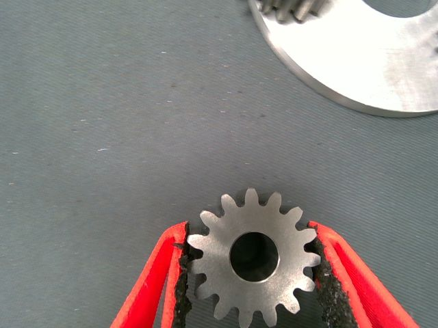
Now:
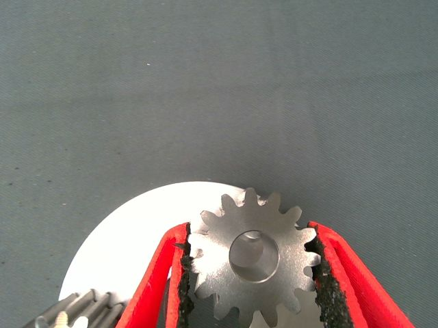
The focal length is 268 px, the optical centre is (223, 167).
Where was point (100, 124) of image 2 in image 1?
out of view
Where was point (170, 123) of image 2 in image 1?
out of view
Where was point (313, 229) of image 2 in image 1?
on the gripper
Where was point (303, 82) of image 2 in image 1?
out of view
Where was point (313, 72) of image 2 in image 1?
out of view
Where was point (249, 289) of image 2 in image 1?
moved
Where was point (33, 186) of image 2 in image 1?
out of view
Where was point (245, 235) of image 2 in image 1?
moved
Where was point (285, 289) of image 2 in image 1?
moved
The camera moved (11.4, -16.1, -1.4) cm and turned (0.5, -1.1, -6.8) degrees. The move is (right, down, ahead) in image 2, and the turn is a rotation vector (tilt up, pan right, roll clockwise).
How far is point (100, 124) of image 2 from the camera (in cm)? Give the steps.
Match in image 1: out of view, so can't triangulate
Depth by eye ≈ 14.6 cm
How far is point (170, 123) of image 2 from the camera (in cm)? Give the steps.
Match in image 1: out of view, so can't triangulate
Depth by eye ≈ 15.0 cm
